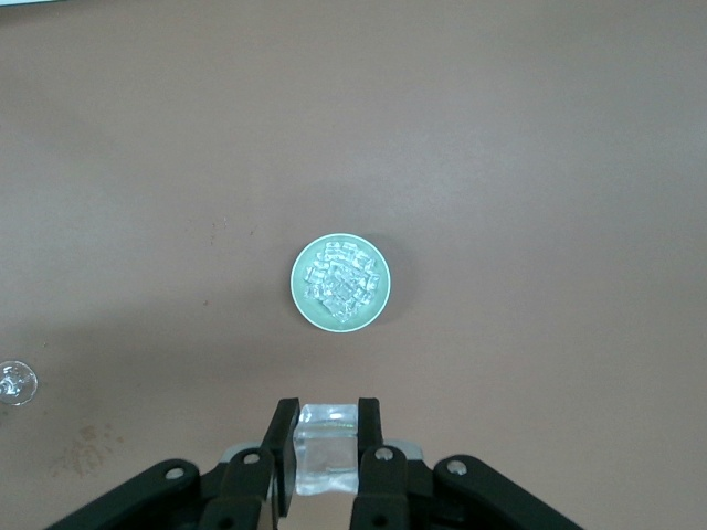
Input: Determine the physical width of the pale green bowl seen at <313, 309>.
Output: 134 mm
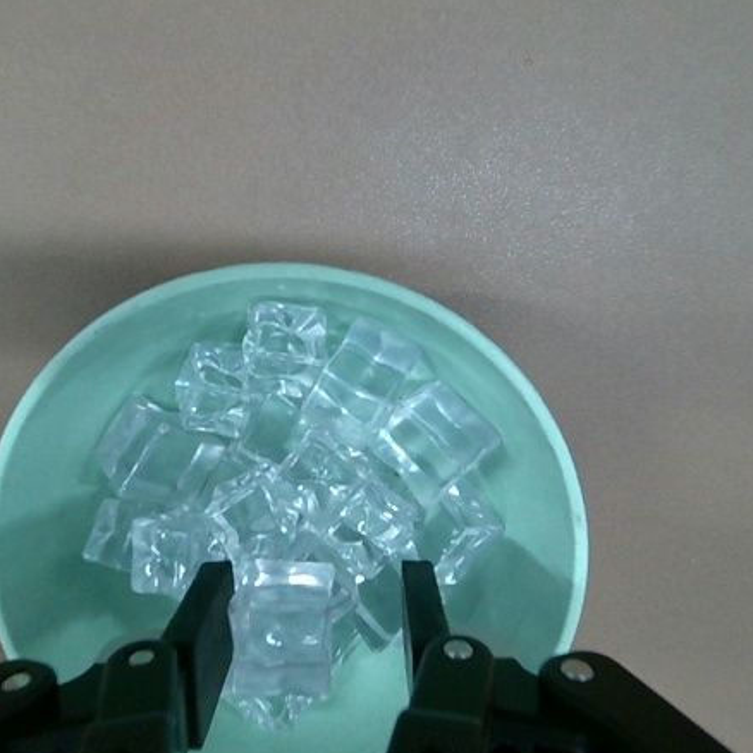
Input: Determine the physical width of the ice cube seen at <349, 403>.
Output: 19 mm
